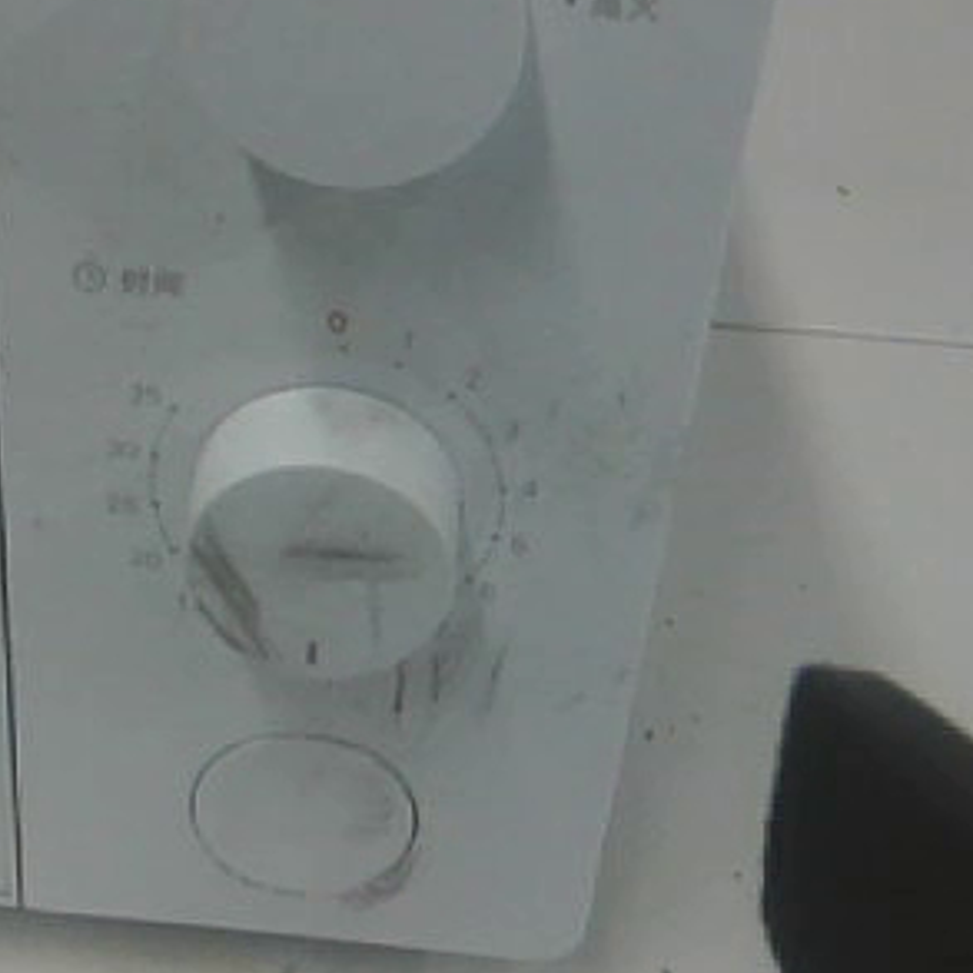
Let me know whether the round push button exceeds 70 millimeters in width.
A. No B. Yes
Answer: A. No
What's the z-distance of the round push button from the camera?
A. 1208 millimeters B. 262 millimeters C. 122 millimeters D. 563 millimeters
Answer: B. 262 millimeters
